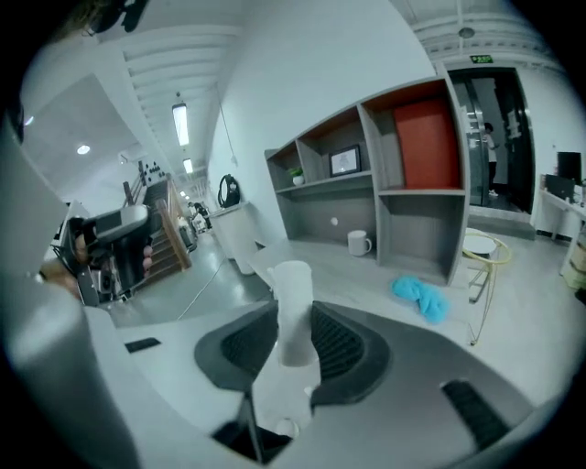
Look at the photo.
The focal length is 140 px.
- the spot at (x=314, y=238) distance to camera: 898 mm
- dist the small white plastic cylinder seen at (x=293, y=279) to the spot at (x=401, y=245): 584 mm
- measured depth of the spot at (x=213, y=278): 1588 mm
